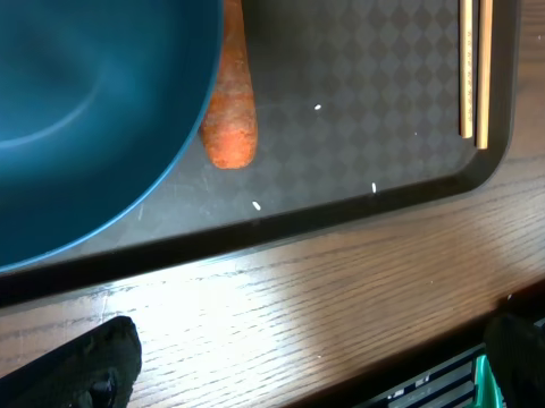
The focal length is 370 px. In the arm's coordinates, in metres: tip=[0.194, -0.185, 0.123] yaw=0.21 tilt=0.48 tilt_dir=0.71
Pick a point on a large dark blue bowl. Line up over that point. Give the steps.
Large dark blue bowl: at (78, 75)
Spot straight below the gripper: (213, 215)
Gap right in the image ≈ -0.058 m
Gap up in the image ≈ 0.074 m
Image right, in the arm's axes = (cos(yaw), sin(yaw)) = (cos(0.21), sin(0.21)) = (0.978, 0.208)
Image up, in the arm's axes = (-sin(yaw), cos(yaw)) = (-0.208, 0.978)
Move = gap right * image right + gap up * image up = -0.058 * (0.978, 0.208) + 0.074 * (-0.208, 0.978) = (-0.072, 0.060) m
New position = tip + move = (0.194, -0.185) + (-0.072, 0.060) = (0.122, -0.125) m
Distance to move = sqrt((-0.072)^2 + 0.060^2) = 0.094 m
Already lined up (within 0.02 m)? 0.094 >= 0.02, so no
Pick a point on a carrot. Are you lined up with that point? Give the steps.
Carrot: at (231, 119)
Spot straight below the gripper: (213, 215)
Gap right in the image ≈ 0.006 m
Gap up in the image ≈ 0.054 m
Image right, in the arm's axes = (cos(yaw), sin(yaw)) = (cos(0.21), sin(0.21)) = (0.978, 0.208)
Image up, in the arm's axes = (-sin(yaw), cos(yaw)) = (-0.208, 0.978)
Move = gap right * image right + gap up * image up = 0.006 * (0.978, 0.208) + 0.054 * (-0.208, 0.978) = (-0.005, 0.054) m
New position = tip + move = (0.194, -0.185) + (-0.005, 0.054) = (0.189, -0.131) m
Distance to move = sqrt((-0.005)^2 + 0.054^2) = 0.054 m
Lined up (within 0.02 m)? 0.054 >= 0.02, so no
